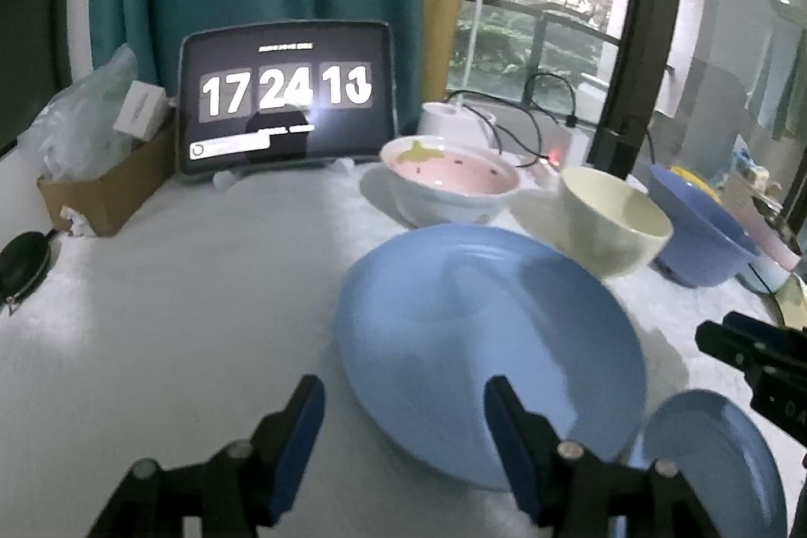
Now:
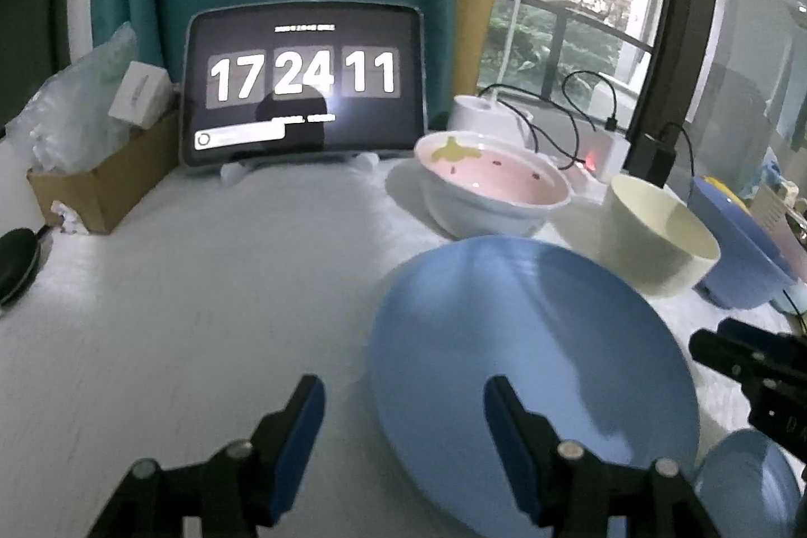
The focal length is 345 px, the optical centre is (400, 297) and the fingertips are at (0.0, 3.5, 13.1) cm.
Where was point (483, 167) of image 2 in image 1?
[446, 166]
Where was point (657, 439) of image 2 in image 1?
[607, 399]
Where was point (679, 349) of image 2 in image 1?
[629, 322]
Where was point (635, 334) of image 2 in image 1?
[586, 308]
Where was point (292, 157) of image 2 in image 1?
[277, 164]
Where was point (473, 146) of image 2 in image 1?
[435, 148]
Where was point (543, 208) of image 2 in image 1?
[492, 197]
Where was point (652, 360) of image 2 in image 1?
[600, 330]
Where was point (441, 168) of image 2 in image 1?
[406, 168]
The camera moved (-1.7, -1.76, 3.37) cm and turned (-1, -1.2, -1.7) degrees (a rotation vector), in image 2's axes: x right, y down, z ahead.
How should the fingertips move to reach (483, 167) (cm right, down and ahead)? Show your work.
In image 1: (446, 166)
Lens distortion: too large to triangulate
Depth by eye ~ 28.3 cm
Right of the camera ~ 7.3 cm
Down from the camera ~ -11.4 cm
Offset = (right, down, depth) - fingertips = (7.3, -11.4, 28.3) - (0.0, 3.5, 13.1) = (7.3, -14.9, 15.2) cm
Between the fingers? no
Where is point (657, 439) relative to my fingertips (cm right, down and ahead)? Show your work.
In image 1: (607, 399)
Lens distortion: too large to triangulate
Depth by eye ~ 14.1 cm
Right of the camera ~ 14.5 cm
Down from the camera ~ 8.0 cm
Offset = (right, down, depth) - fingertips = (14.5, 8.0, 14.1) - (0.0, 3.5, 13.1) = (14.5, 4.5, 1.0) cm
Between the fingers? no
